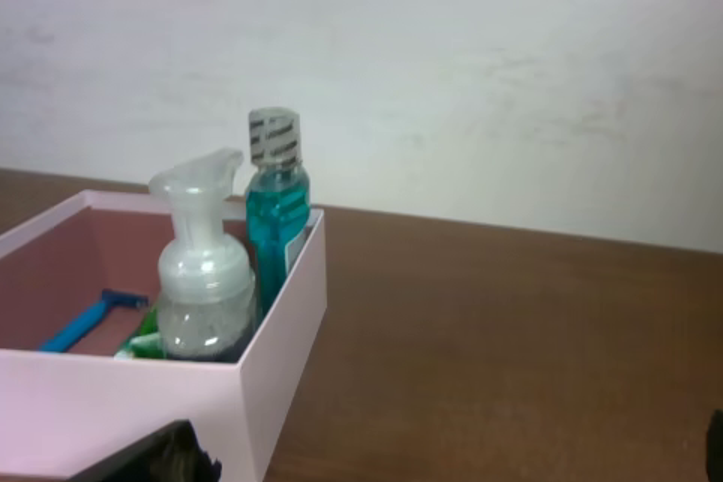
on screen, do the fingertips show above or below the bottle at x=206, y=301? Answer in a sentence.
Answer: In the frame, the fingertips are below the bottle at x=206, y=301.
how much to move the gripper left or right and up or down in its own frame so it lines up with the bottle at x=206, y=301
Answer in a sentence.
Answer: The in-plane displacement from the gripper axis to the bottle at x=206, y=301 amounts to 0.110m to the left and 0.040m down.
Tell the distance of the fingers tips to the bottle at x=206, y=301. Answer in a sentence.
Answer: The straight-line distance between the gripper tips and the bottle at x=206, y=301 is 0.177m.
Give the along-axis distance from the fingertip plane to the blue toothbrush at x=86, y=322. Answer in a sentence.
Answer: The along-axis distance from the fingertips to the blue toothbrush at x=86, y=322 works out to 0.246m.
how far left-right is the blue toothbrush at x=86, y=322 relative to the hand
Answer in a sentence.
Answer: To line the gripper up with the blue toothbrush at x=86, y=322, it needs to move 0.268m to the left.
